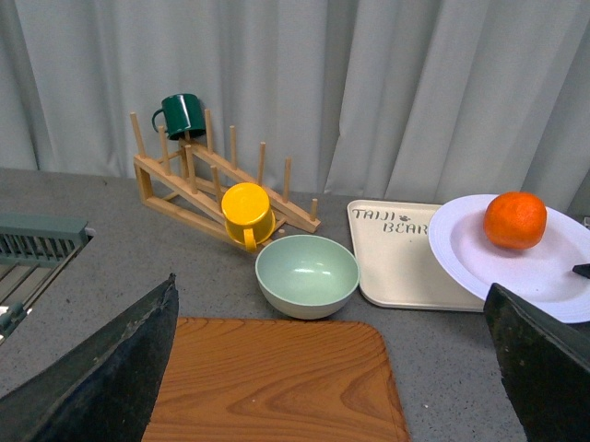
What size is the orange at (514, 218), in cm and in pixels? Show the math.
True size ≈ 8.0 cm
Edge pixels: (514, 191), (514, 249)
Size in pixels = 249 - 191 = 58 px
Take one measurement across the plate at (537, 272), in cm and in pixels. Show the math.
True size ≈ 19.4 cm
Edge pixels: (430, 229), (571, 269)
Size in pixels = sqrt((571 - 430)^2 + (269 - 229)^2) = 147 px
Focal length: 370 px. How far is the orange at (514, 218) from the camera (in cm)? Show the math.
Depth = focal length * true size / size in pixels = 370 * 8.0 / 58 = 51.0 cm
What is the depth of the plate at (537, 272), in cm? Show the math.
Depth = focal length * true size / size in pixels = 370 * 19.4 / 147 = 48.8 cm
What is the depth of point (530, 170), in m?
0.738
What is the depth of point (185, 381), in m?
0.384
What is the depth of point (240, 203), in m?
0.513
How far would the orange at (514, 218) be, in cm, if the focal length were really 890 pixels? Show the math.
Depth = focal length * true size / size in pixels = 890 * 8.0 / 58 = 122.8 cm
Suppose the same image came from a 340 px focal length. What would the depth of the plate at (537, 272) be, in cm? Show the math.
Depth = focal length * true size / size in pixels = 340 * 19.4 / 147 = 44.9 cm
